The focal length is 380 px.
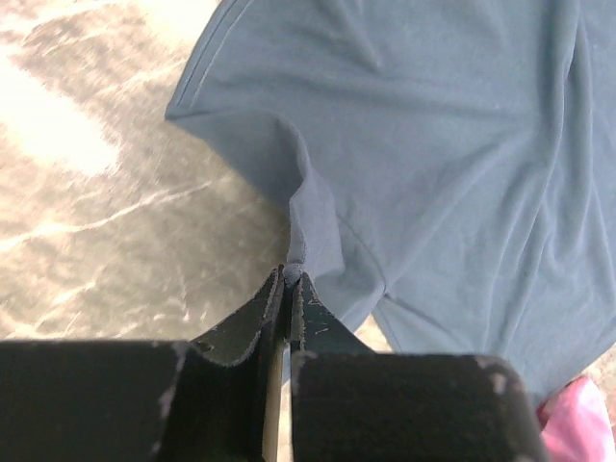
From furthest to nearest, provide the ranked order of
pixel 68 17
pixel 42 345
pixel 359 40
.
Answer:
pixel 359 40 > pixel 68 17 > pixel 42 345

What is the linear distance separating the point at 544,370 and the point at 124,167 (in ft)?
1.690

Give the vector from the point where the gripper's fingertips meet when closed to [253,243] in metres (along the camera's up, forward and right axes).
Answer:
(0.010, 0.119, -0.032)

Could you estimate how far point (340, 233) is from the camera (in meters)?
0.280

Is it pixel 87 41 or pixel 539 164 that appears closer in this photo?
pixel 87 41

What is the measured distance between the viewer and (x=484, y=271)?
0.349 meters

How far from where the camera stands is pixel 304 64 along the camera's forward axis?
0.230 metres

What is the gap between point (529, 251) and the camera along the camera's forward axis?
0.365 meters

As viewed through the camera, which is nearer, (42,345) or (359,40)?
(42,345)

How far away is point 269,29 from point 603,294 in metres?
0.469

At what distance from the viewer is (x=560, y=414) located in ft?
1.568

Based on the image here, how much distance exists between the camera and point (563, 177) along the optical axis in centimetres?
34.5

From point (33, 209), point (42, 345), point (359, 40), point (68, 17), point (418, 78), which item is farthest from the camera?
point (418, 78)

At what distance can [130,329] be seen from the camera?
0.263 meters

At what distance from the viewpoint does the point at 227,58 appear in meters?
0.215

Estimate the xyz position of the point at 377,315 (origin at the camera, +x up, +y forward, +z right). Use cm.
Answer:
(-7.1, 32.9, 6.2)

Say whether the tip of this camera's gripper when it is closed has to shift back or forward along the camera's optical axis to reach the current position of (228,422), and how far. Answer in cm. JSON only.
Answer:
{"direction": "back", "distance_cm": 9.6}

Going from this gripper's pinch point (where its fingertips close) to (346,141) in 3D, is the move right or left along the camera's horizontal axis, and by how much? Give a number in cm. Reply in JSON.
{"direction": "right", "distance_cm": 3.3}

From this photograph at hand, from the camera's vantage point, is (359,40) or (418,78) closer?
(359,40)

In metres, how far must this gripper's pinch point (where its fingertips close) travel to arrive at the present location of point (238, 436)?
0.092

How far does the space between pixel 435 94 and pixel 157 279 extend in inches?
9.20

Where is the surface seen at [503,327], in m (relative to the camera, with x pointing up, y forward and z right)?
(-0.099, 0.393, 0.207)

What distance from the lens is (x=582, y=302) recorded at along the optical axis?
0.430m

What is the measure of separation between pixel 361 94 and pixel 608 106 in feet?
0.797

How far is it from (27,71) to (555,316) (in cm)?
51.6

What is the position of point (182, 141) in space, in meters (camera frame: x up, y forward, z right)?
(0.055, 0.225, -0.074)

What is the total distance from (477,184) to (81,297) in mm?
309
